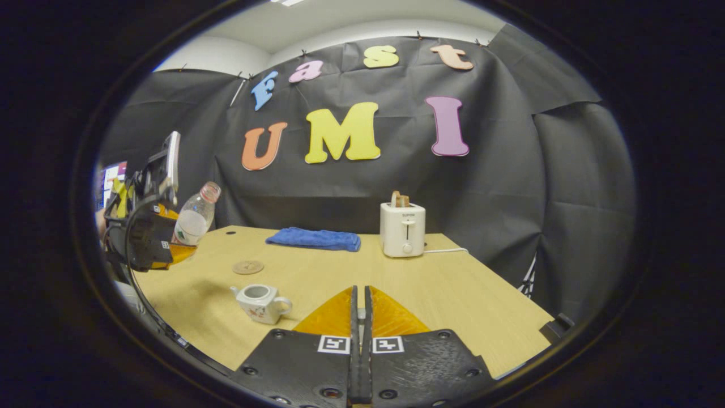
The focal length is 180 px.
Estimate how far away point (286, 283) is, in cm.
36.0
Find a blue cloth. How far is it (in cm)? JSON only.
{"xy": [295, 237], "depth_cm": 66.9}
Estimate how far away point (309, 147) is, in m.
0.795
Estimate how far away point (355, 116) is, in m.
0.726
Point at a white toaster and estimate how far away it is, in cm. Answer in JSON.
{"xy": [401, 219], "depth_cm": 50.8}
